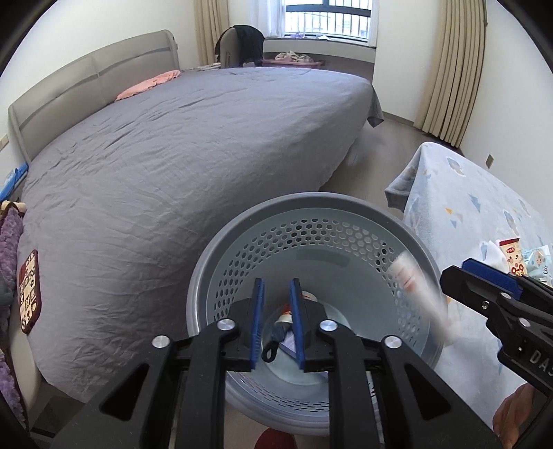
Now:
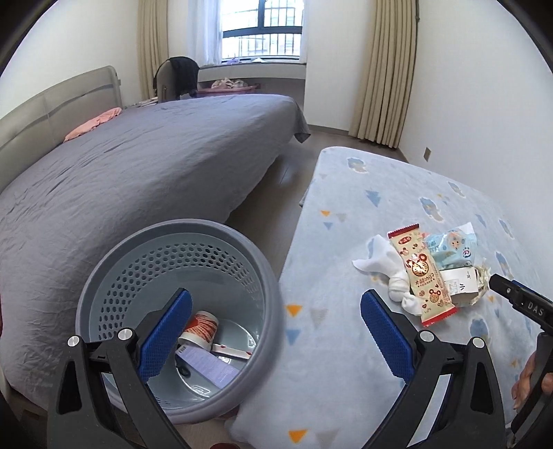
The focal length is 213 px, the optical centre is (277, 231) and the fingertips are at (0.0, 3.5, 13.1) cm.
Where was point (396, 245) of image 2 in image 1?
[505, 253]
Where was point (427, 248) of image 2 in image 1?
[523, 260]
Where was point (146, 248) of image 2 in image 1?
[278, 220]
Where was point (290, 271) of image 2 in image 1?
[439, 262]
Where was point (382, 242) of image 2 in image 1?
[496, 248]
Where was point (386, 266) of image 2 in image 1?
[500, 269]
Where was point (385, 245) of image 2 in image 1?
[499, 251]
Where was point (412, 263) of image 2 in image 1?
[515, 270]
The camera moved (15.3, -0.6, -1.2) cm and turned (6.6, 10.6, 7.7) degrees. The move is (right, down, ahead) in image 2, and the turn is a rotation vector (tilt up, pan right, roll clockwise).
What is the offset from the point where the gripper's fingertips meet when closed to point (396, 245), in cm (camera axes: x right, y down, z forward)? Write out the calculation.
Match in image 1: (505, 253)
Lens distortion: too large to triangulate
Estimated depth ≈ 24.2 cm
Right of the camera ≈ 15.4 cm
Down from the camera ≈ 1.8 cm
Offset = (right, down, depth) − fingertips = (15.4, 1.8, 24.2) − (0.0, 3.5, 13.1) = (15.4, -1.7, 11.1) cm
Between the fingers? no
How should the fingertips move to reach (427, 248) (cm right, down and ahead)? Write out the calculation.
Match in image 1: (523, 260)
Lens distortion: too large to triangulate
Estimated depth ≈ 21.9 cm
Right of the camera ≈ 18.9 cm
Down from the camera ≈ 2.1 cm
Offset = (right, down, depth) − fingertips = (18.9, 2.1, 21.9) − (0.0, 3.5, 13.1) = (18.9, -1.4, 8.8) cm
Between the fingers? no
